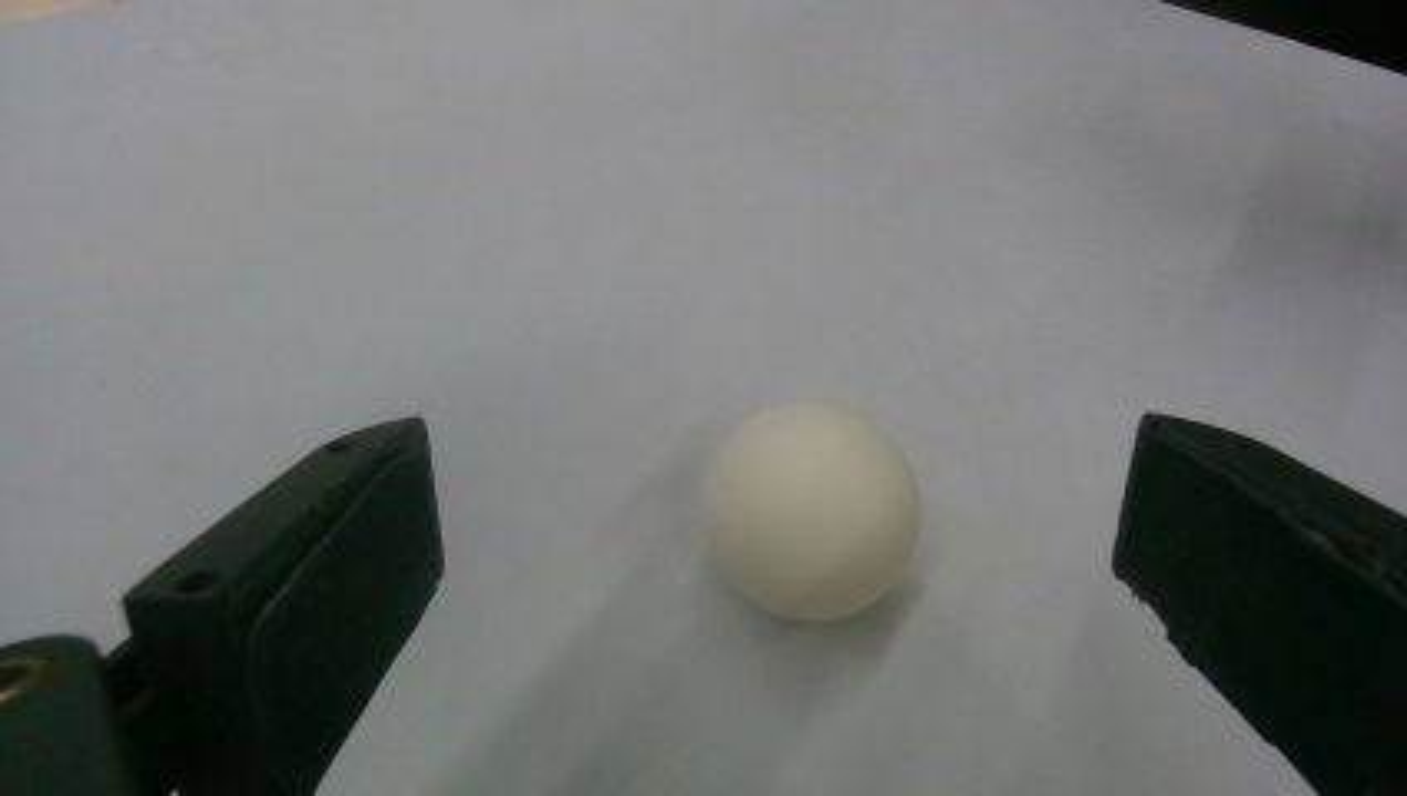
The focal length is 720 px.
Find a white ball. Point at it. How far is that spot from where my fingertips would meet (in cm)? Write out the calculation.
Where the fingertips would meet: pixel (765, 446), depth: about 11.4 cm
White ball: pixel (814, 489), depth: about 12.0 cm
Forward = object depth - fingertip depth = 12.0 - 11.4 = 0.6 cm
Right of the fingertips: about 0.9 cm
Down from the fingertips: about 0.8 cm
Total distance = sqrt(forward^2 + right^2 + down^2) = sqrt(0.6^2 + 0.9^2 + 0.8^2) = 1.3 cm
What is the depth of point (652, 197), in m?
0.231
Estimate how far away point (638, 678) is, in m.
0.133
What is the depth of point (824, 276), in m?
0.213
